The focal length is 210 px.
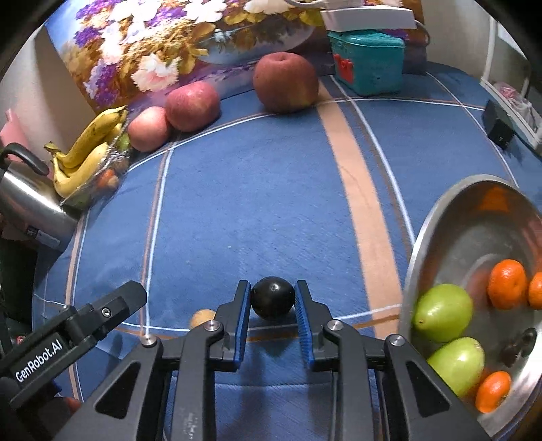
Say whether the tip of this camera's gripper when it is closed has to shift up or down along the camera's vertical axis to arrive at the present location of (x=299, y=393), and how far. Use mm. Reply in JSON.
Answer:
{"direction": "down", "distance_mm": 74}

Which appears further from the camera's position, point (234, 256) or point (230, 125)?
point (230, 125)

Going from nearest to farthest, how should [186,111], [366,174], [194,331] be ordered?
1. [194,331]
2. [366,174]
3. [186,111]

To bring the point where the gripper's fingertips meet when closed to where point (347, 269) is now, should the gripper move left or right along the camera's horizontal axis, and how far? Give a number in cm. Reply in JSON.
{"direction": "right", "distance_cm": 5.3}

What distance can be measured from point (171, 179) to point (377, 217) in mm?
219

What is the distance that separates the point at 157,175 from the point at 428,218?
28.3 centimetres

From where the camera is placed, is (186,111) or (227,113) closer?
(186,111)

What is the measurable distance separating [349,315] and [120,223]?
0.277 metres

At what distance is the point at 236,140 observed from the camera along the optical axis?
214mm

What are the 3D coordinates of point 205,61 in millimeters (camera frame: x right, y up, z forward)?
(-92, 246, 212)

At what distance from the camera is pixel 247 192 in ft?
0.598

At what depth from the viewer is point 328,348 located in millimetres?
68

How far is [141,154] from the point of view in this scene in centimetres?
26.8

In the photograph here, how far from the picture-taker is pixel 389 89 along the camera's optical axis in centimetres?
18.6

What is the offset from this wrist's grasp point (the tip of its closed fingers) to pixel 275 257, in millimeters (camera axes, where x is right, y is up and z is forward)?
(3, 18, 24)

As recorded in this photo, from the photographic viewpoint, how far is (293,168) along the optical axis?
0.179m

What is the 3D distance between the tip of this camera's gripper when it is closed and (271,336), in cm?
3.5

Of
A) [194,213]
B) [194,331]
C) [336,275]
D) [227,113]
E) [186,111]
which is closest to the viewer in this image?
[194,331]

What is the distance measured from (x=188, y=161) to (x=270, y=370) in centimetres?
22.8

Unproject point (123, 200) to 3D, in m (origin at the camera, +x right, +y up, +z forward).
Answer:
(-0.208, 0.046, 0.238)

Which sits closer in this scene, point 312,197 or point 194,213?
point 312,197

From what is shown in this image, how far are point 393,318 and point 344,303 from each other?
38mm

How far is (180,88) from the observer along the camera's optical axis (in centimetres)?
21.2

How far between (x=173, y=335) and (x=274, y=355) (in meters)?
0.090

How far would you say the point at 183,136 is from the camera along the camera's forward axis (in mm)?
250

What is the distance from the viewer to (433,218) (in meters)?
0.101

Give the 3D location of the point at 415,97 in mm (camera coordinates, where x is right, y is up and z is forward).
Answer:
(195, 182, 182)
